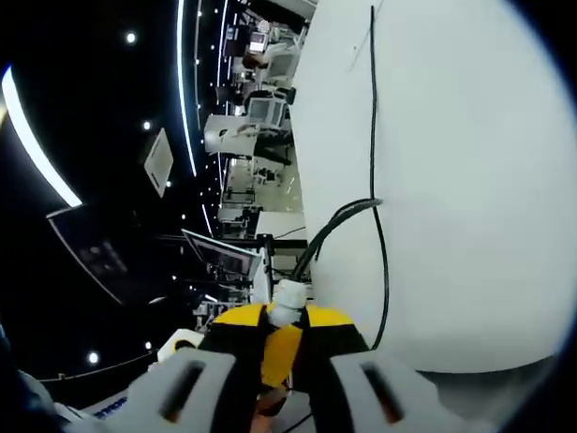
**Question:** Please verify whether the lens is less than 0.05 metres from point [342, 329]. Write 1 for yes and 0 for no.
**Answer:** 0

**Question:** Estimate depth: point [283, 184]. Reply in plain English.
**Answer:** The camera sees point [283, 184] at a depth of 4.451 metres.

**Question:** Distance of point [289, 298] from the lens? Reply in plain English.
**Answer:** The range from the camera to point [289, 298] is 0.113 metres.

**Question:** Let me know the depth of point [210, 205]. Reply in plain English.
**Answer:** From the viewpoint of this photo, point [210, 205] is 5.558 metres away.

